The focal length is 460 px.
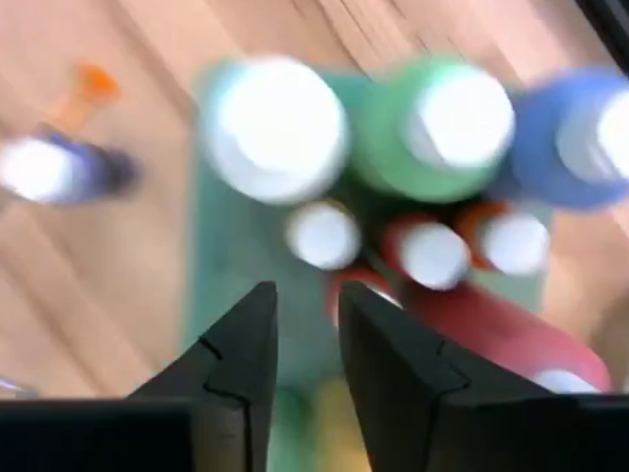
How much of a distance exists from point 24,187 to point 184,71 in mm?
134

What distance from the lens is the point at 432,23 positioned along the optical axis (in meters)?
0.291

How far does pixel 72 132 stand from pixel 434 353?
0.293 metres

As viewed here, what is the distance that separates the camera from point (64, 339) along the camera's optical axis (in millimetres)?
304

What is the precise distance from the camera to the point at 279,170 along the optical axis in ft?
0.446

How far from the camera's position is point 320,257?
0.668 feet

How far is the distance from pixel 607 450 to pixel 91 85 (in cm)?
31.9

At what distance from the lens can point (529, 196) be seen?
174 millimetres

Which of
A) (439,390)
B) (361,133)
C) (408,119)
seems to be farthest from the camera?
(361,133)

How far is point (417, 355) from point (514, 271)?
15.2cm

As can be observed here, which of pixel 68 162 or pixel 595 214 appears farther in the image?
pixel 595 214

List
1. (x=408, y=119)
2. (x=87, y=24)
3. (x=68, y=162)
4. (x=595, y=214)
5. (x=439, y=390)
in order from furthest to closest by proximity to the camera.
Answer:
1. (x=595, y=214)
2. (x=87, y=24)
3. (x=68, y=162)
4. (x=408, y=119)
5. (x=439, y=390)

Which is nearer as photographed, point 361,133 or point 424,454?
point 424,454

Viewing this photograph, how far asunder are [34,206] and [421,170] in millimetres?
261

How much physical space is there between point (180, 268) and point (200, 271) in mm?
14

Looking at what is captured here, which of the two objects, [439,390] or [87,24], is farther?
[87,24]

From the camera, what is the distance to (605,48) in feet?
0.978

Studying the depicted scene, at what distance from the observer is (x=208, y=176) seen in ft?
0.970

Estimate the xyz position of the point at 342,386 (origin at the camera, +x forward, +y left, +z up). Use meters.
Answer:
(0.296, -0.017, -0.095)

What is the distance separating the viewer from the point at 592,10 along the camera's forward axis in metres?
0.291

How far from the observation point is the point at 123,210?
296mm

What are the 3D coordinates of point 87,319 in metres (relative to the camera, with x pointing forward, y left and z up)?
(0.303, 0.156, -0.057)

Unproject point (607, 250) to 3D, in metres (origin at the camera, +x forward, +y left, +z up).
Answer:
(0.312, -0.189, -0.009)
